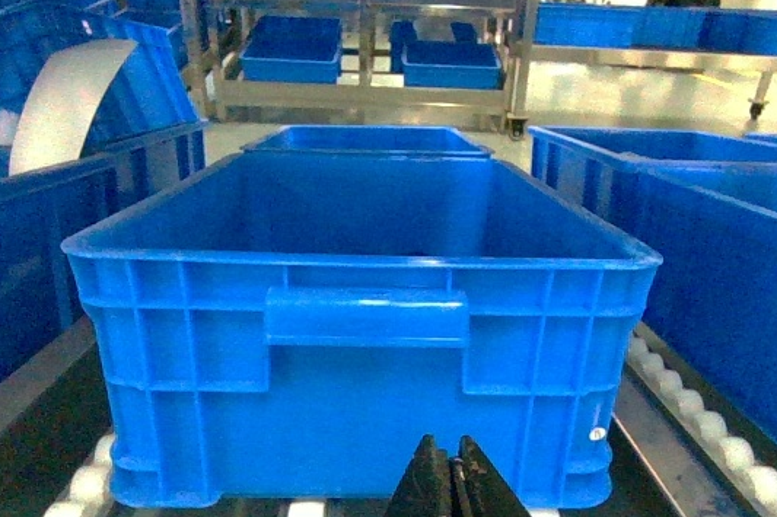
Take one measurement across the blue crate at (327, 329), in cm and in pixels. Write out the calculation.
Real size ≈ 29.1 cm
Edges: (96, 329), (630, 329)
Size in pixels = 630 − 96 = 534 px
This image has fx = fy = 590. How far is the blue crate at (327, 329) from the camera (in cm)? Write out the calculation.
Distance = focal length × real size ÷ size in pixels = 590 × 29.1 ÷ 534 = 32.2 cm
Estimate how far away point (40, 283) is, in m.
0.53
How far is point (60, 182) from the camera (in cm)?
54.9
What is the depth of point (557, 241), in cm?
46.7
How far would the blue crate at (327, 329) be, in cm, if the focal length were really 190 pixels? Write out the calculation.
Distance = focal length × real size ÷ size in pixels = 190 × 29.1 ÷ 534 = 10.4 cm
